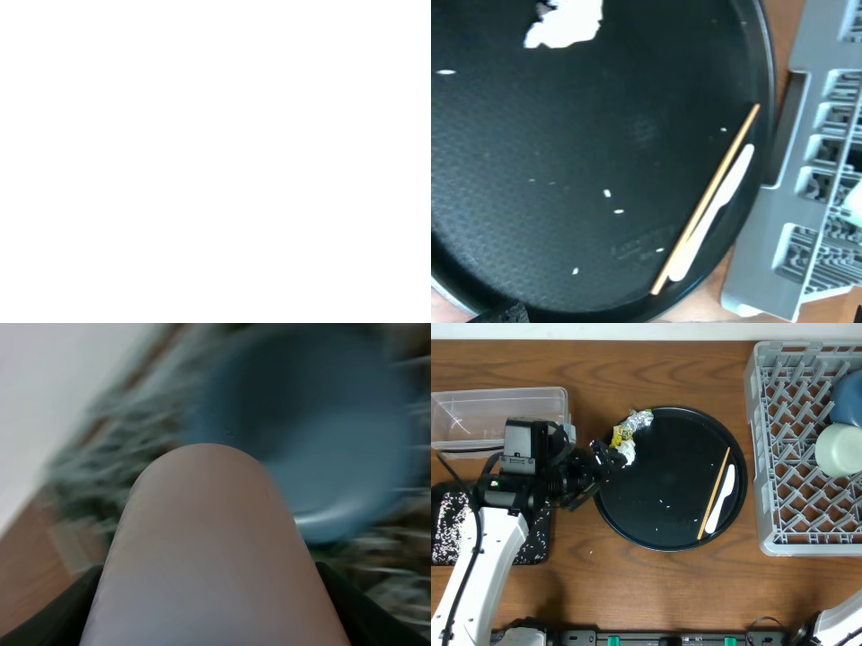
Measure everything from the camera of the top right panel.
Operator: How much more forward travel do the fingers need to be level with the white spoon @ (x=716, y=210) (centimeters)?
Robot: 27.3 centimeters or so.
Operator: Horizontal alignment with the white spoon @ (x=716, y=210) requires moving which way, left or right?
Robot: Right for the white spoon @ (x=716, y=210).
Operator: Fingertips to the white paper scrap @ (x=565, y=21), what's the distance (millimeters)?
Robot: The white paper scrap @ (x=565, y=21) is 203 millimeters away.
